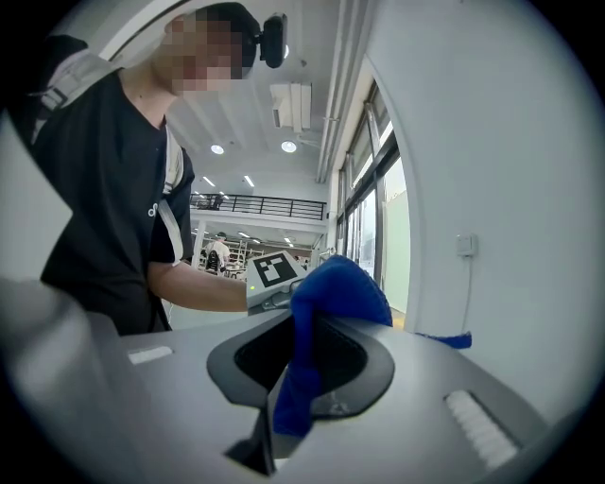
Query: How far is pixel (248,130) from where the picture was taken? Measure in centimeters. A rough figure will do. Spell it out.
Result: Three hundred seventy-four centimetres.
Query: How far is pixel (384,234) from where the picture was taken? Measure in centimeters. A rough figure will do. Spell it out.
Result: One hundred sixty-four centimetres.
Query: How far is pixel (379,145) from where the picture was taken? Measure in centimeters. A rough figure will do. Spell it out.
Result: One hundred eighty-six centimetres.
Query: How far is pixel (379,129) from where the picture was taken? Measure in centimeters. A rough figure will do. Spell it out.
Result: One hundred ninety-six centimetres.
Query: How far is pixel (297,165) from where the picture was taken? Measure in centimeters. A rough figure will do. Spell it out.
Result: Five hundred fifty-seven centimetres.
